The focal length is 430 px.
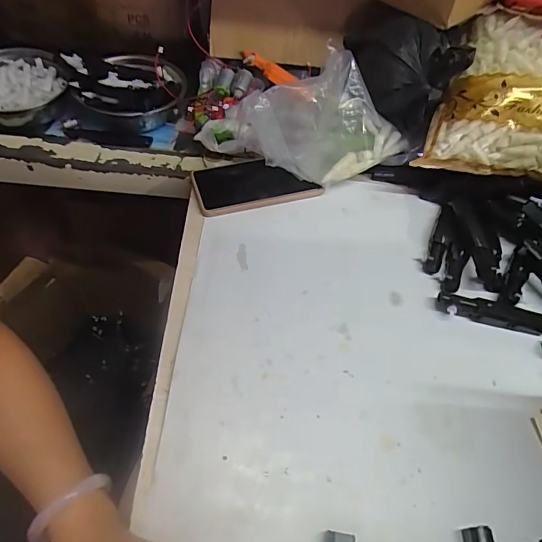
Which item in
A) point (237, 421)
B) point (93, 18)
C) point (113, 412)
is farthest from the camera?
point (113, 412)

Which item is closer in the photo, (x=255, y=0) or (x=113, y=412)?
(x=255, y=0)

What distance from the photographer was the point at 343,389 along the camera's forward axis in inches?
16.83

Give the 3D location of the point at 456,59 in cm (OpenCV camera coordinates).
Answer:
(21.0, -24.1, 47.1)

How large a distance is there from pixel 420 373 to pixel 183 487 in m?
0.251

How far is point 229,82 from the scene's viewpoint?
1.837 ft

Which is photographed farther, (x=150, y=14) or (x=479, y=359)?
(x=150, y=14)

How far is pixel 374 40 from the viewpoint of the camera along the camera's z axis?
19.81 inches

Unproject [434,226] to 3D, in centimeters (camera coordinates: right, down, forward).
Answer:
(21.3, -5.9, 55.5)

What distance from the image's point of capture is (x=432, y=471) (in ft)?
1.307

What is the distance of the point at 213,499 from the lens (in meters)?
0.369

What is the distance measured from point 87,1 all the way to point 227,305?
1.712ft

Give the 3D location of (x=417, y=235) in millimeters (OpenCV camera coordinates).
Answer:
(187, -46, 546)

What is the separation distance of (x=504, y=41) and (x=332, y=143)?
0.231 m

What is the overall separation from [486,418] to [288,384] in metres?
0.197

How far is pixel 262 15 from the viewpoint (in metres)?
0.638

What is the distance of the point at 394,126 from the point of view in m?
0.561

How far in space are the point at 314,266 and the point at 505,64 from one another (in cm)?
32.1

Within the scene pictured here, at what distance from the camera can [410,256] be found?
0.529 meters

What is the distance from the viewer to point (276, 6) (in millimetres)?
611

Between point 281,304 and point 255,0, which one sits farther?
point 255,0

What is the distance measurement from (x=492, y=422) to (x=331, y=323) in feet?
0.588

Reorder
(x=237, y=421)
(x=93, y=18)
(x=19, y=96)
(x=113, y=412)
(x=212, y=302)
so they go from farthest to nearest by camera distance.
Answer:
(x=113, y=412) > (x=93, y=18) > (x=19, y=96) > (x=212, y=302) > (x=237, y=421)
